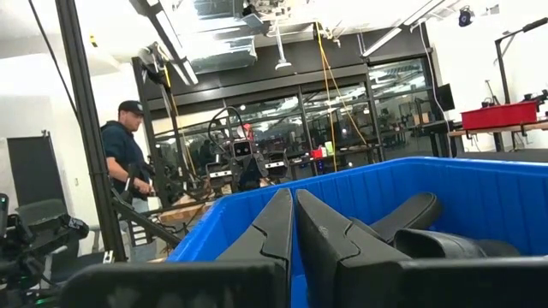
- Which one is more distant from the lens: pixel (419, 82) or pixel (368, 274)? Tell me briefly.
- It would be pixel (419, 82).
- Out of pixel (538, 189) and pixel (388, 103), which is closer in? Tell me briefly.
- Looks like pixel (538, 189).
- I want to know how far pixel (388, 103) is from pixel (368, 274). Tell me briefly.
- That's roughly 5.55m.
